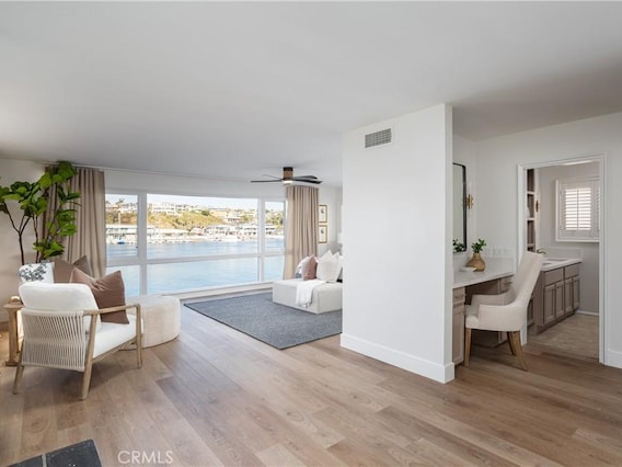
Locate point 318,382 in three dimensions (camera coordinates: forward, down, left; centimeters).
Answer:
(305, 126, -6)

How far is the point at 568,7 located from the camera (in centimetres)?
165

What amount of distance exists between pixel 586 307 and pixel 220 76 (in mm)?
5881

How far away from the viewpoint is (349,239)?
3.84 metres

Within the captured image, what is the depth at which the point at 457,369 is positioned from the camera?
129 inches

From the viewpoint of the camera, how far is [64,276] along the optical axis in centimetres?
416

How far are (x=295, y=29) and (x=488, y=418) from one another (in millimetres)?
2697

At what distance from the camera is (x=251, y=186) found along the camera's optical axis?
7649mm

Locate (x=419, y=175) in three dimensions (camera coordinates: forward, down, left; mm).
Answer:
(3164, -506, -959)

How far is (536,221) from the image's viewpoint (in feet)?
17.0

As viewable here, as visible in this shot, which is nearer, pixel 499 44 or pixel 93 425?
pixel 499 44

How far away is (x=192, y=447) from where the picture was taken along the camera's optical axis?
2.15 m

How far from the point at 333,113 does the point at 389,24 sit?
143 centimetres

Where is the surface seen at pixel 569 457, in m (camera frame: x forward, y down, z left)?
(2.01, 1.26, -1.45)

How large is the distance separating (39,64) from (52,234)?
375 centimetres

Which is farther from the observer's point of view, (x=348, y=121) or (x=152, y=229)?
(x=152, y=229)

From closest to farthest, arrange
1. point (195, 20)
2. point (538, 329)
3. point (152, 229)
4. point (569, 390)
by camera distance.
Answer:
point (195, 20) < point (569, 390) < point (538, 329) < point (152, 229)

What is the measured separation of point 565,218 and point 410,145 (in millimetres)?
3950

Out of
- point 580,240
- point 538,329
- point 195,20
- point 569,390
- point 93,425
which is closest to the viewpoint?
point 195,20

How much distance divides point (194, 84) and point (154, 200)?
14.8 ft

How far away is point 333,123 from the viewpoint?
139 inches

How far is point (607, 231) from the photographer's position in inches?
130
